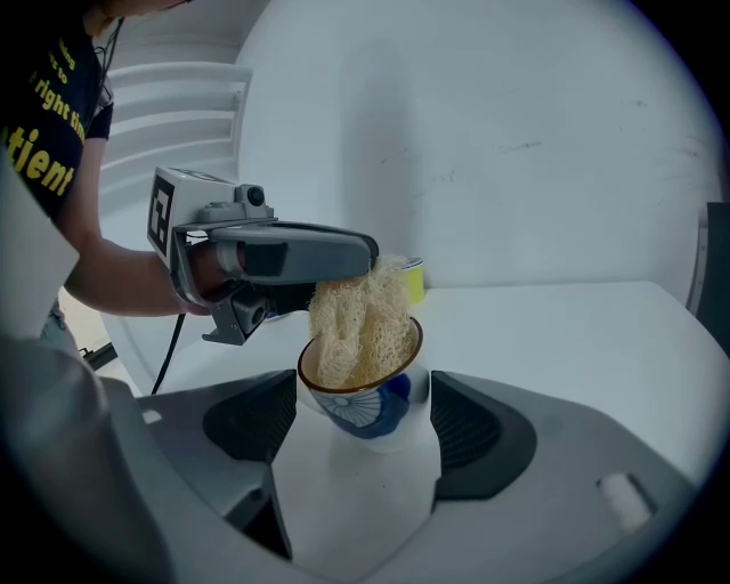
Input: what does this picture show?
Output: one gripper holds a blue and white cup while another, worked by a person, handles a tan fibrous scrubber inside it.
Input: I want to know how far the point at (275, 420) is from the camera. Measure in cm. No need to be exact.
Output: 6
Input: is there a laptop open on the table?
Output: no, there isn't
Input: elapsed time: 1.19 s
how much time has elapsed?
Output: 1.19 s
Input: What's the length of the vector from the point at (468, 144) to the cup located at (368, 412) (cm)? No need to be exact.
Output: 40
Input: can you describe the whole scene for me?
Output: a gripper in the foreground is holding a white cup with a blue pattern and a brown rim over a white table. a person on the left in a dark shirt with yellow lettering is using a second gripper on a tan, fibrous sponge-like thing in the cup. something yellow sits behind it, and the wall at the back is white with a few scuffs.
